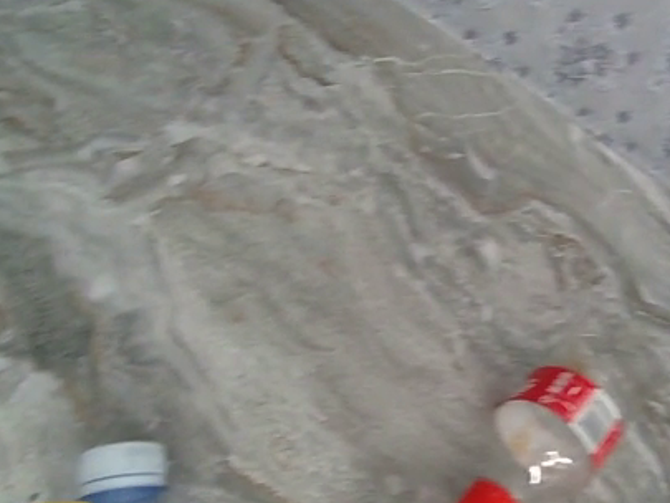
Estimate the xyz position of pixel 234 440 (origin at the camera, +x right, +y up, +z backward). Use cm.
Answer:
(-4.8, -9.2, -31.8)

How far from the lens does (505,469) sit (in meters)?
0.357

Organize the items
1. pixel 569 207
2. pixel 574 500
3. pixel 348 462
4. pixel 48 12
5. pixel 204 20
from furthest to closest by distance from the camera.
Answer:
pixel 569 207 → pixel 204 20 → pixel 48 12 → pixel 574 500 → pixel 348 462

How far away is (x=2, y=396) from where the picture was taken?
0.974ft

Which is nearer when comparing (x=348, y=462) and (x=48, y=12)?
(x=348, y=462)

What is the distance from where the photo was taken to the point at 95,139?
1.215 feet

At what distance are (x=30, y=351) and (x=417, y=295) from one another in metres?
0.206

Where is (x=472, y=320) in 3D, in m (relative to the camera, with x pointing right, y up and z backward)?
(0.086, -0.043, -0.398)

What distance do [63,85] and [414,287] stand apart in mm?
225

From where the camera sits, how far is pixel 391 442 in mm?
343

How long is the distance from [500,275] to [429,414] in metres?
0.115

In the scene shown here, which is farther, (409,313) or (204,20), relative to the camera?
(204,20)

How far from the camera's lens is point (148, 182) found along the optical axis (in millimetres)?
369

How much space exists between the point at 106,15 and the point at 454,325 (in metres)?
0.277

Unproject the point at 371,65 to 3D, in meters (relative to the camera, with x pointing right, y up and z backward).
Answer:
(0.027, 0.131, -0.470)

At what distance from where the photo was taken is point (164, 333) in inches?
13.09

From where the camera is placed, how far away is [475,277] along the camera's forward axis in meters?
0.414

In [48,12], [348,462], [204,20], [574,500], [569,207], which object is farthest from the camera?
[569,207]

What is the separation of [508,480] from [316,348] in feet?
0.404

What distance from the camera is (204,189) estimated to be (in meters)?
0.378

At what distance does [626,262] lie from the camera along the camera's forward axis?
1.543 ft

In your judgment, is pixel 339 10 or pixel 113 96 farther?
pixel 339 10

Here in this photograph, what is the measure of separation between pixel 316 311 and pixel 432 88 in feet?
0.686
